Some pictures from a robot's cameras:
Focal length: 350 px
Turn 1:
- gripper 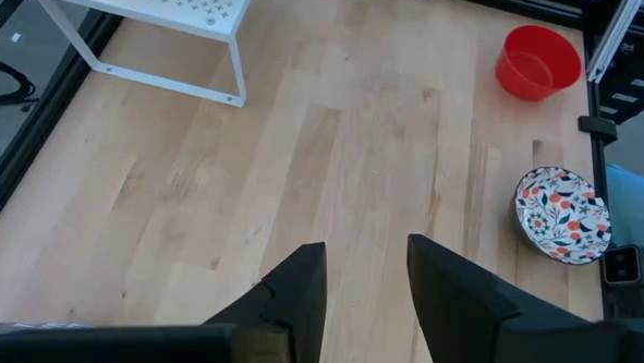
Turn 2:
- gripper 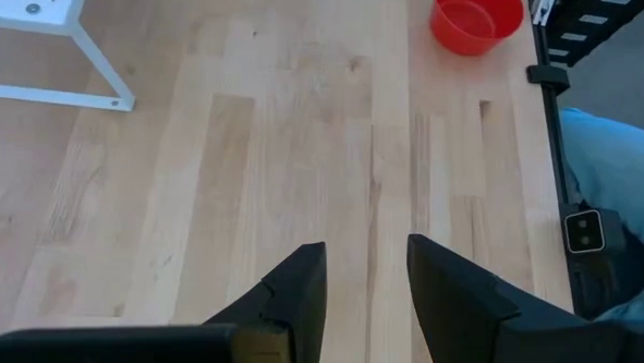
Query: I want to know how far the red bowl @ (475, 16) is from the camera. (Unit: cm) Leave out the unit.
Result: 49.1
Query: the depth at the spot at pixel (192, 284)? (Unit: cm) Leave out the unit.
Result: 34.6
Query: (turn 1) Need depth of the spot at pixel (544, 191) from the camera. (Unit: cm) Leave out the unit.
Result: 44.6
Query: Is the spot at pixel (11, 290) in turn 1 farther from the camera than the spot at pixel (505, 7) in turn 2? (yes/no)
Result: No.
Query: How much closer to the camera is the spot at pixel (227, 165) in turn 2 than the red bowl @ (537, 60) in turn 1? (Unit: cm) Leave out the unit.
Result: 16.7
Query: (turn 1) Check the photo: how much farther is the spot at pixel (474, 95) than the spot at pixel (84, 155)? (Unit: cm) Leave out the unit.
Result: 8.9
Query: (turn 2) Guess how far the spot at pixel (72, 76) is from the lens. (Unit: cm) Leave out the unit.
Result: 40.6
